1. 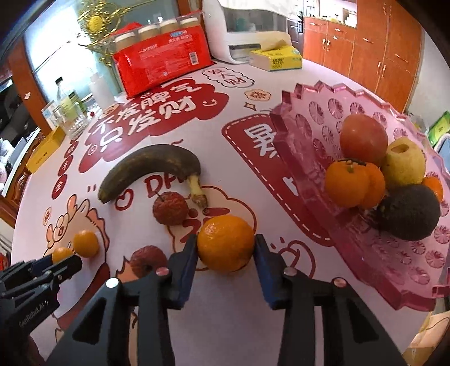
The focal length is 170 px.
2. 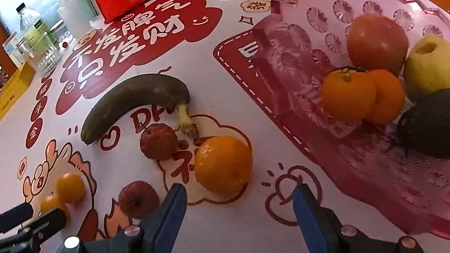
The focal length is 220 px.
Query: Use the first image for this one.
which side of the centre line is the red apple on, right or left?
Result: Right
